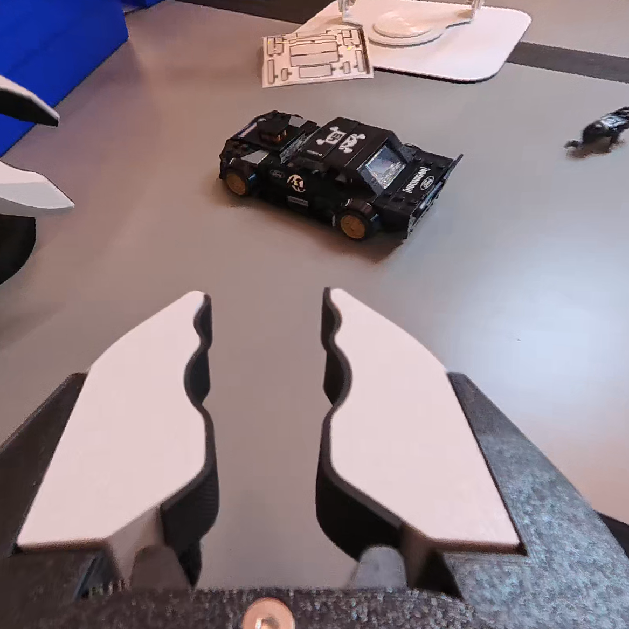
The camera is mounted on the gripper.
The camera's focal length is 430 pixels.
Along the viewing direction, how far away is the black car at (333, 175)?
11 inches

What is the distance between the camera and the table at (563, 337)?
10 inches

How far off is the point at (336, 430) from whoever took this picture?
3 inches

How far is the point at (357, 363) from me, looking through this camera?
4 inches

How far is the point at (610, 262) to the black car at (333, 175)?
7 inches

Does the camera see the point at (610, 262) from a shorter distance than the point at (4, 406)? Write 1 for yes and 0 for no.
0

I'd like to know the distance between the point at (232, 264) and the point at (336, 430).
9 inches

